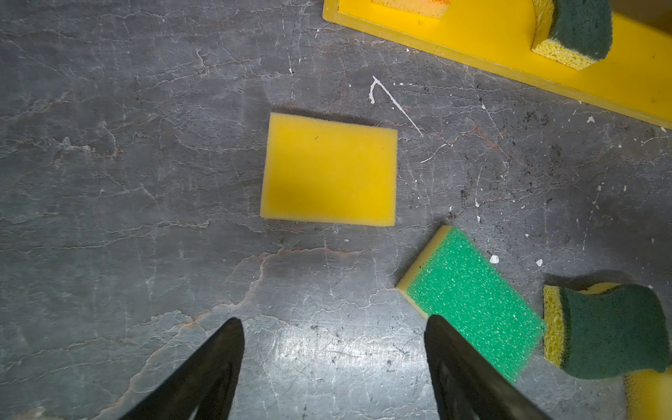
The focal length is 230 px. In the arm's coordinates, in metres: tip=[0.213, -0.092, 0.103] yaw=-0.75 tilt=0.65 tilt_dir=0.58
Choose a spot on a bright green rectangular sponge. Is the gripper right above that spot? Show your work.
Bright green rectangular sponge: pixel (451, 283)
Where the gripper would land: (311, 288)
Error right in the image ~ 0.110 m
Error up in the image ~ 0.003 m
Image right, in the arm's axes = (cos(yaw), sin(yaw)) = (cos(-0.75), sin(-0.75)) = (0.732, -0.682)
Image up, in the arm's axes = (-sin(yaw), cos(yaw)) = (0.682, 0.732)
Move = error right * image right + error up * image up = 0.110 * (0.732, -0.682) + 0.003 * (0.682, 0.732) = (0.083, -0.073) m
Target = tip + move = (0.213, -0.092) + (0.083, -0.073) = (0.296, -0.165) m
Distance to move = sqrt(0.083**2 + (-0.073)**2) = 0.111 m
Lined up (within 0.02 m)? 0.111 >= 0.02, so no
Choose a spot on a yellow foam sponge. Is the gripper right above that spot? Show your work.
Yellow foam sponge: pixel (330, 172)
Where the gripper would land: (311, 288)
Error right in the image ~ 0.009 m
Error up in the image ~ 0.081 m
Image right, in the arm's axes = (cos(yaw), sin(yaw)) = (cos(-0.75), sin(-0.75)) = (0.732, -0.682)
Image up, in the arm's axes = (-sin(yaw), cos(yaw)) = (0.682, 0.732)
Move = error right * image right + error up * image up = 0.009 * (0.732, -0.682) + 0.081 * (0.682, 0.732) = (0.062, 0.053) m
Target = tip + move = (0.213, -0.092) + (0.062, 0.053) = (0.275, -0.039) m
Distance to move = sqrt(0.062**2 + 0.053**2) = 0.082 m
Lined up (within 0.02 m)? 0.082 >= 0.02, so no
